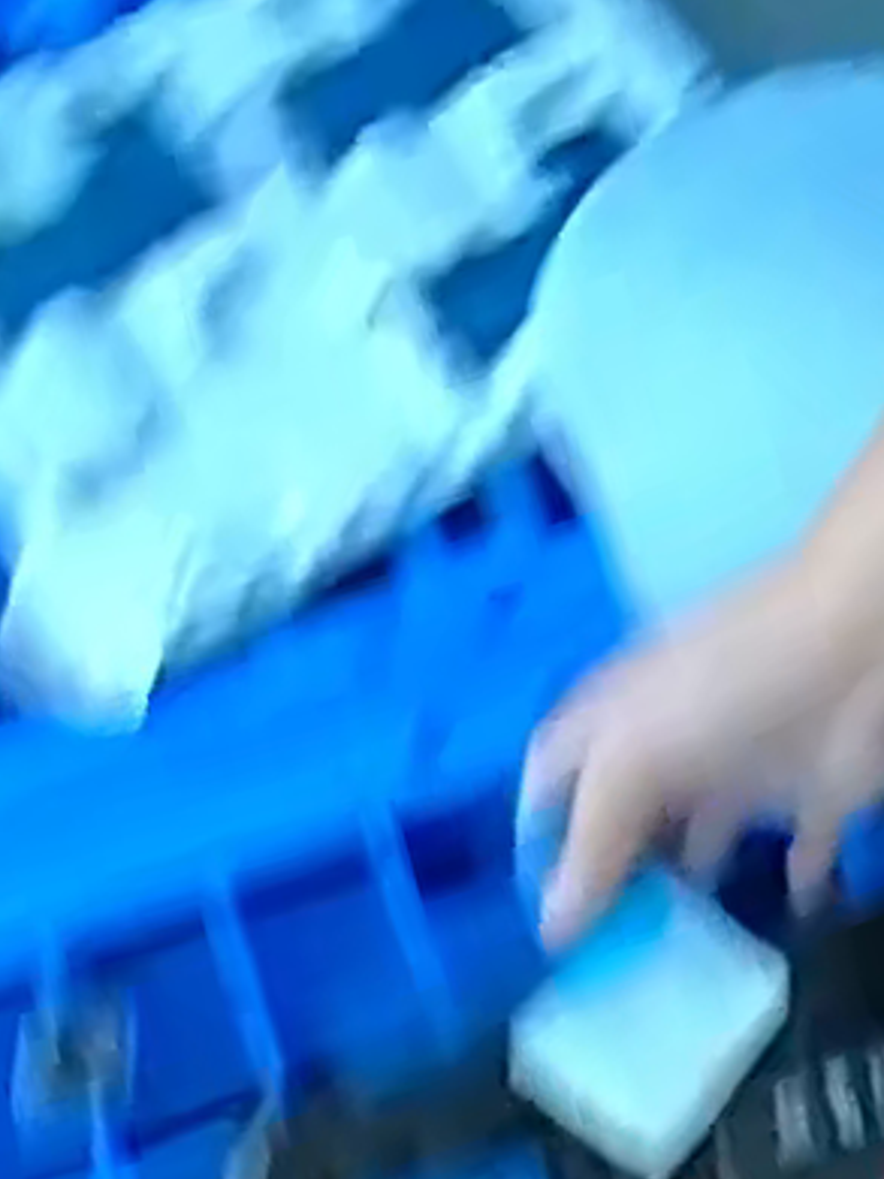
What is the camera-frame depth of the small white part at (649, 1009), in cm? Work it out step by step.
Edges: (730, 915), (567, 1134)
Actual size across the view ≈ 7.2 cm
Size in pixels = √((730 − 567)² + (1134 − 915)²) = 273 px
Focal length ≈ 2030 px
Distance = focal length × actual size ÷ size in pixels = 2030 × 7.2 ÷ 273 = 53.5 cm
